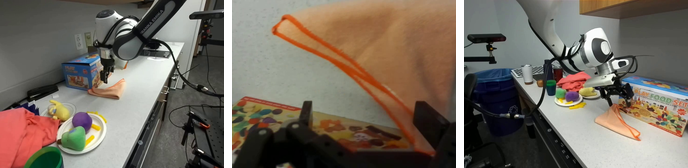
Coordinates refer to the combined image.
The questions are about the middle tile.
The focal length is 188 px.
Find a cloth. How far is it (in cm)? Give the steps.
Location: (390, 42)
Edges: (273, 26), (455, 74)
Size in pixels = √((455 - 273)² + (74 - 26)²) = 188 px
Physical size ≈ 20.3 cm
Depth = focal length · physical size / size in pixels = 188 · 20.3 / 188 = 20.3 cm
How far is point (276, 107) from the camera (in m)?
0.308
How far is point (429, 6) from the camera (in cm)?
16.7
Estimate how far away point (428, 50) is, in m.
0.182
